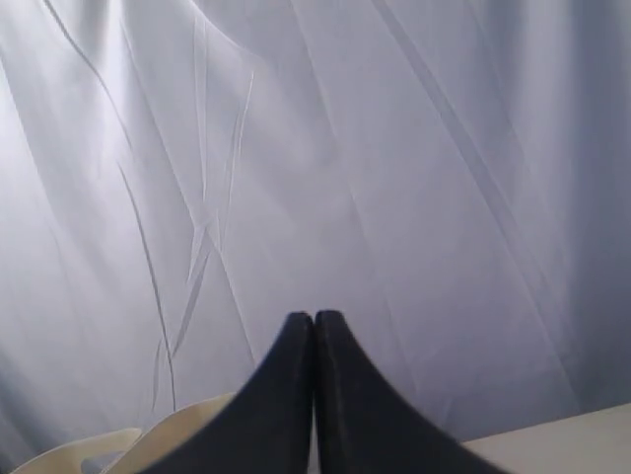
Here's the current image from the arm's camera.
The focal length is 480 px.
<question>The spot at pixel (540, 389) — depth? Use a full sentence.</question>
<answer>Relative to the camera, the spot at pixel (540, 389) sits at a depth of 752 millimeters.</answer>
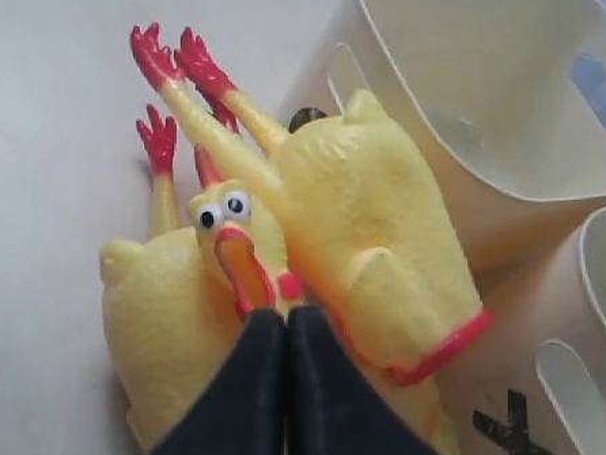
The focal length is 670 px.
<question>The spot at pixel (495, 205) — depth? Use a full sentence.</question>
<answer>Relative to the camera, the spot at pixel (495, 205) sits at a depth of 339 millimeters.</answer>
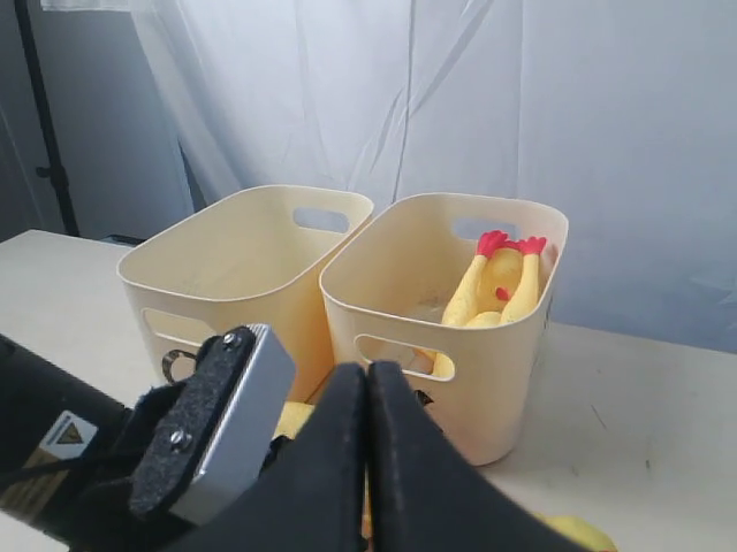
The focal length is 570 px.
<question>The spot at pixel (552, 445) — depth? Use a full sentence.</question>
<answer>Relative to the camera, the spot at pixel (552, 445) sits at a depth of 468 millimeters.</answer>
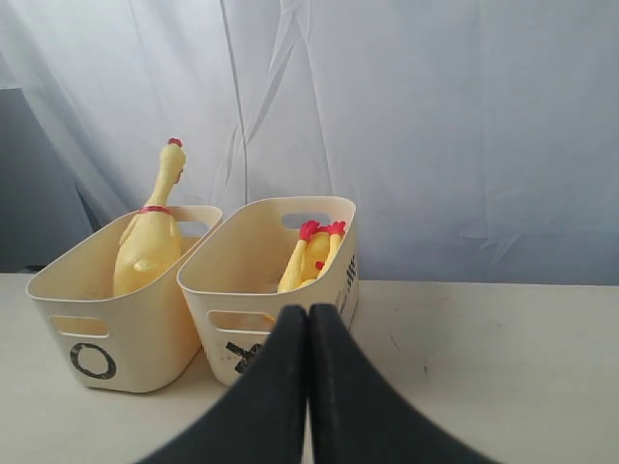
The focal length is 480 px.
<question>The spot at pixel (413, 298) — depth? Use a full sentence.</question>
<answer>Relative to the camera, the spot at pixel (413, 298) sits at a depth of 659 millimeters.</answer>
